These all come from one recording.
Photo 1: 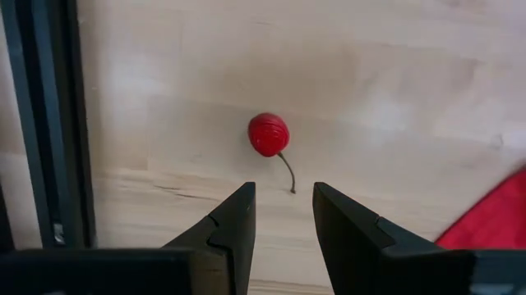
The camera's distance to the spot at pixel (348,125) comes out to 15.4 centimetres.
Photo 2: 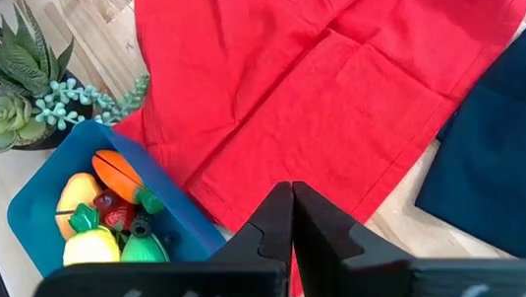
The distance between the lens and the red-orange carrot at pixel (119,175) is 30.7 centimetres.
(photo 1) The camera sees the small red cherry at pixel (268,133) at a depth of 13.9 centimetres.
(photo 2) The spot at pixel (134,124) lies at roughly 35.2 centimetres from the camera.
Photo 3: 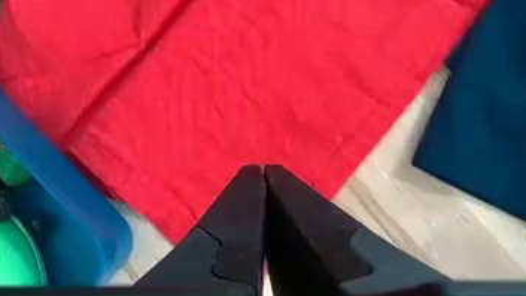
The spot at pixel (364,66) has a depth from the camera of 29.5 centimetres.
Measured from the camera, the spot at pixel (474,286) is 3.8 centimetres away.
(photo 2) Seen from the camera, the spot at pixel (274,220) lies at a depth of 7.6 centimetres.
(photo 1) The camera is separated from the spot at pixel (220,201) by 17.1 centimetres.
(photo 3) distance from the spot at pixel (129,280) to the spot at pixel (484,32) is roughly 25.9 centimetres
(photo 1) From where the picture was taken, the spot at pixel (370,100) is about 14.9 centimetres away.
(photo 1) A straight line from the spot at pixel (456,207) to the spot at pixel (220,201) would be 15.5 centimetres long.
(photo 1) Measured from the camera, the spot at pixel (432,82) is 14.7 centimetres away.
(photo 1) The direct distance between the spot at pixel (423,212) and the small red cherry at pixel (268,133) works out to 12.1 centimetres.
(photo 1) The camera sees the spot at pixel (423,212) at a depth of 17.6 centimetres.
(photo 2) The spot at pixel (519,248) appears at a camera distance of 25.3 centimetres.
